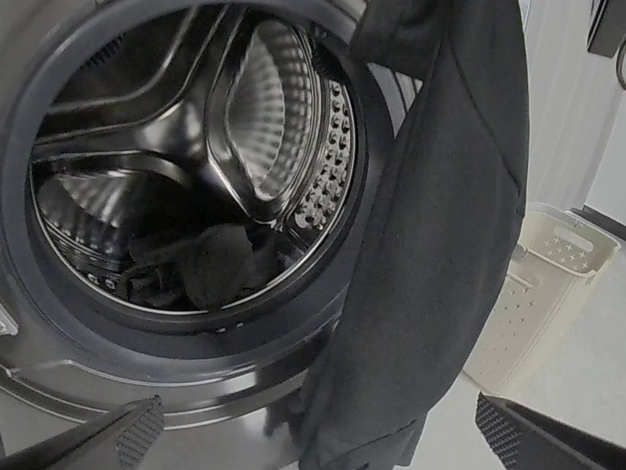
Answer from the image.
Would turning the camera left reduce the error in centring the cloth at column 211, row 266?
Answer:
yes
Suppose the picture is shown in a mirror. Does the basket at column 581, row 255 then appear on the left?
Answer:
yes
